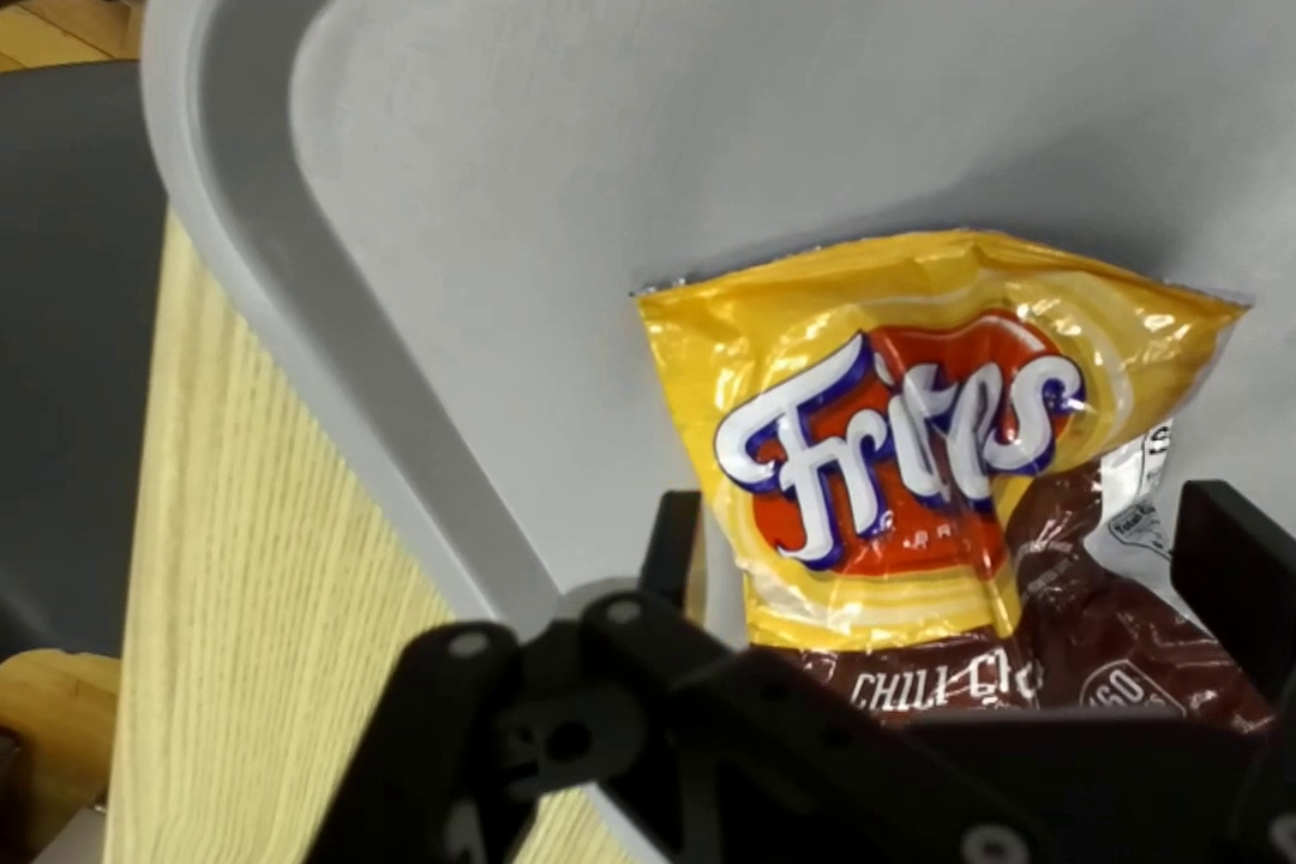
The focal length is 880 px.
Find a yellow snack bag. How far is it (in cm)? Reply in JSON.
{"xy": [909, 370], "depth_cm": 16.6}
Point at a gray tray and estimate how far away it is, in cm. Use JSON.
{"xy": [450, 166], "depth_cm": 18.4}
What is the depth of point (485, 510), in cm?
22.1
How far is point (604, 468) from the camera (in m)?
0.218
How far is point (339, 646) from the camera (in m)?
0.261
